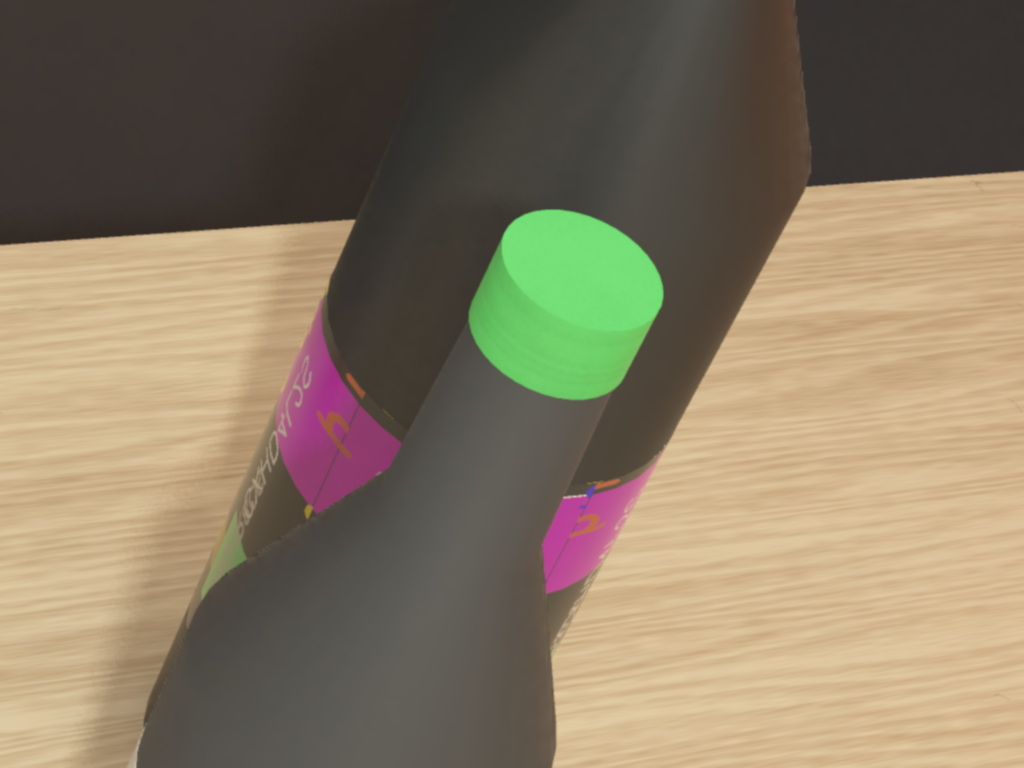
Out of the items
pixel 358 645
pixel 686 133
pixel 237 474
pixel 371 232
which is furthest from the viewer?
pixel 237 474

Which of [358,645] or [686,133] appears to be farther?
[686,133]

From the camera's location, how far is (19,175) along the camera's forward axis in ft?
4.888

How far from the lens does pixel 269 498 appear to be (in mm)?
831

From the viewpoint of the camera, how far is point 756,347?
3.630 ft

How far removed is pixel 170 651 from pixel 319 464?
109mm

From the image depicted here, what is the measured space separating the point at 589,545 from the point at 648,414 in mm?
46

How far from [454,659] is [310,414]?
0.176 metres

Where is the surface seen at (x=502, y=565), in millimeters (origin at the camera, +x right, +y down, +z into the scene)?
(-2, 33, 639)

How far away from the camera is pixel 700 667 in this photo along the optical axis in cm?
99.4

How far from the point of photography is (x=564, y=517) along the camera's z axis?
80.1cm

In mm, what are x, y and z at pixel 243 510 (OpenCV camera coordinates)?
(-65, 31, 846)

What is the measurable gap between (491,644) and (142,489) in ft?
1.101

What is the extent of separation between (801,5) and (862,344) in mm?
1644

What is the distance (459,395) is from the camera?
61.9cm

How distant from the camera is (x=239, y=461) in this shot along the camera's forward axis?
3.242ft

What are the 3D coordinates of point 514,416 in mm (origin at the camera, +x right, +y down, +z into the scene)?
(0, 6, 614)

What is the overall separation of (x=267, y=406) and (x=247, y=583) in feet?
1.121

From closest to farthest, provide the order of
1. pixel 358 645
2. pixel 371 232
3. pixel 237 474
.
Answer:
pixel 358 645 < pixel 371 232 < pixel 237 474

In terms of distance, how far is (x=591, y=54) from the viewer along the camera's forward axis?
2.399ft

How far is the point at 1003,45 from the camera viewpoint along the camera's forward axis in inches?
110.36

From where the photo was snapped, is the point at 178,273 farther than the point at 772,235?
Yes
